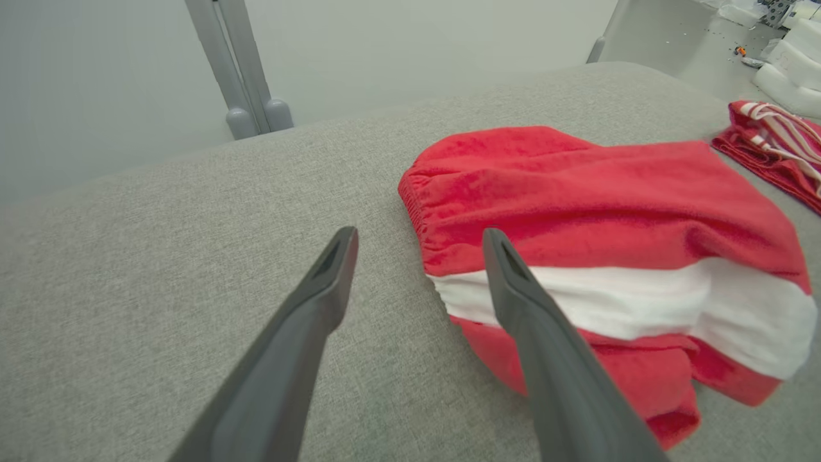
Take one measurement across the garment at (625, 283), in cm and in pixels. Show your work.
Real size ≈ 16.6 cm
Opposite edges: (548, 127), (696, 426)
Apparent size = √((696 − 548)² + (426 − 127)²) = 334 px
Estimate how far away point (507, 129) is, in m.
0.208
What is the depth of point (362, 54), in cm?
58.3
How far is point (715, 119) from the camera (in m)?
0.355
